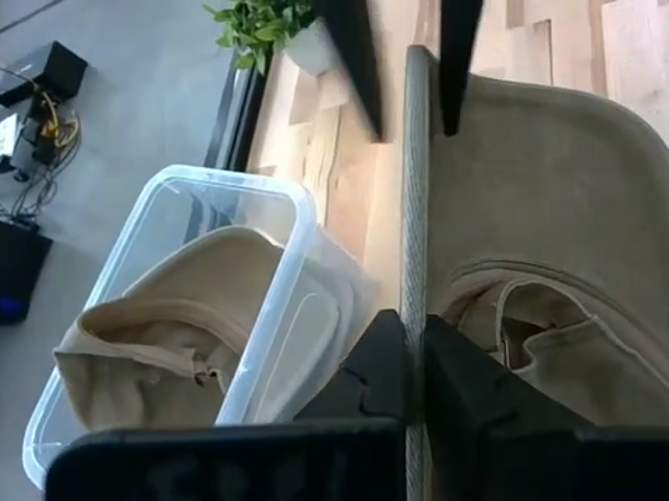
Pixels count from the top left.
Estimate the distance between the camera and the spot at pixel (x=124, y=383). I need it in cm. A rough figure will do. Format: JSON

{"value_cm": 36}

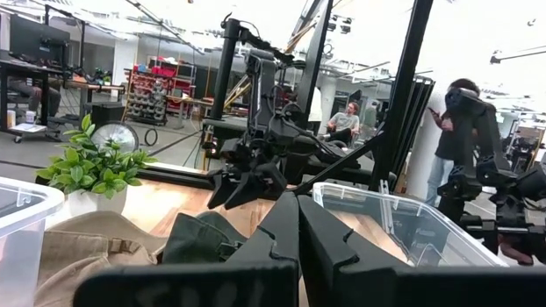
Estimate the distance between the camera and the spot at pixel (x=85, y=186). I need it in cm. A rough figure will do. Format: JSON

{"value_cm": 47}

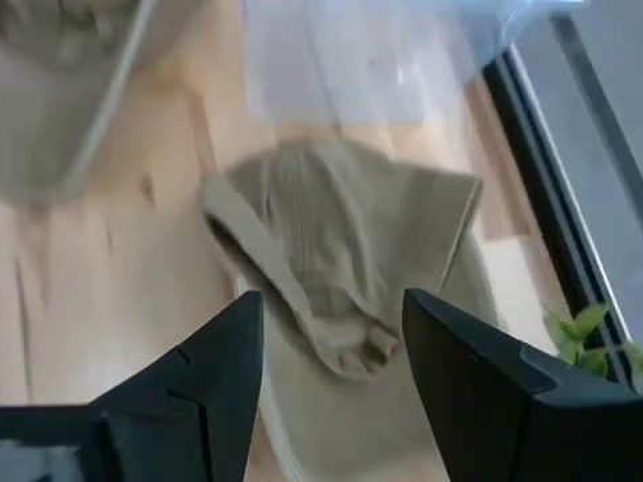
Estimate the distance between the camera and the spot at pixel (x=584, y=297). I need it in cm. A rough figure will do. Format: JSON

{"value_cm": 32}

